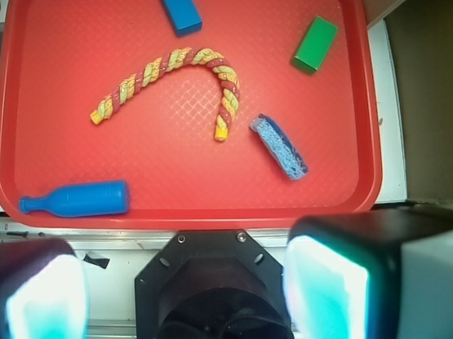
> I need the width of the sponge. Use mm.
22 mm
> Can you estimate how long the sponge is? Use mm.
74 mm
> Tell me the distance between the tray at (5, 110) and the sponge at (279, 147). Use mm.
297 mm
